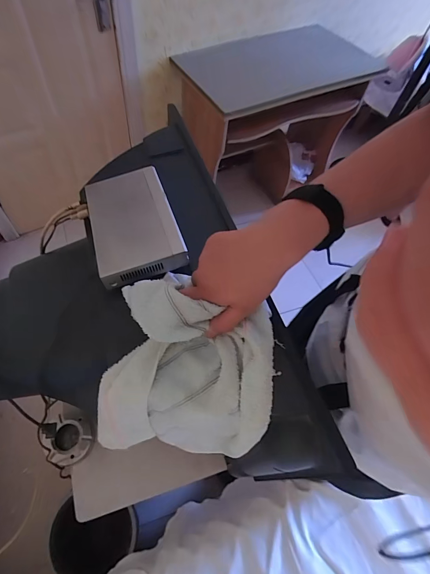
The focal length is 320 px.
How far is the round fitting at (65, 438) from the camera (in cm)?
74.8
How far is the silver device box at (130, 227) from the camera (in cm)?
47.5
